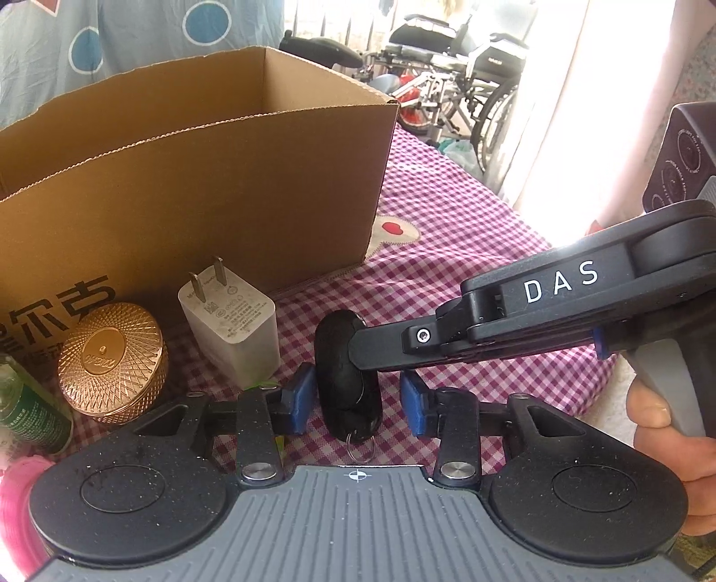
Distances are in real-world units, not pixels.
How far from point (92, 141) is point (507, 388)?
1.219ft

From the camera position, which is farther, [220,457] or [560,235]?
[560,235]

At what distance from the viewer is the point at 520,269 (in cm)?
7.5

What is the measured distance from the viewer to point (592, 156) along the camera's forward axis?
771 millimetres

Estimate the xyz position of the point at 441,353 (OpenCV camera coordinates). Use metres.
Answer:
(0.026, 0.018, 0.104)

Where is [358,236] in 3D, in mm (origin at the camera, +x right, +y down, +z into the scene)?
(-1, -34, 195)

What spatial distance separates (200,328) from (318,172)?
0.086 metres

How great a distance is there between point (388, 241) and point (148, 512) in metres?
0.214

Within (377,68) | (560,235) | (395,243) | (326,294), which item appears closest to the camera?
(326,294)

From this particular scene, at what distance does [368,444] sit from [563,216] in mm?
1087

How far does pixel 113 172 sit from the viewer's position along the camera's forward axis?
0.089 m

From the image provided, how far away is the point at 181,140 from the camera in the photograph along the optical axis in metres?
0.098

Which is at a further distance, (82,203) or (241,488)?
(82,203)

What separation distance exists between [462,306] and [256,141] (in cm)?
9.6

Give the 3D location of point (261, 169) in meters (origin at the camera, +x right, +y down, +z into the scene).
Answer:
(-0.040, -0.052, 0.127)

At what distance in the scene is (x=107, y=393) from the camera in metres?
0.096

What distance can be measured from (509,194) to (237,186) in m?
1.141

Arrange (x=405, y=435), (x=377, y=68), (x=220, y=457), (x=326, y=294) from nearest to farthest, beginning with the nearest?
(x=220, y=457) → (x=405, y=435) → (x=326, y=294) → (x=377, y=68)

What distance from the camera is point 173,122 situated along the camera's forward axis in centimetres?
24.2

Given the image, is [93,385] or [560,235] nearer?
[93,385]

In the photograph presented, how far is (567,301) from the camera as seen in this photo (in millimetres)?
67

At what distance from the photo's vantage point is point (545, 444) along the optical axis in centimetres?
6.4

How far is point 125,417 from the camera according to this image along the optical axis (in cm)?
10.2
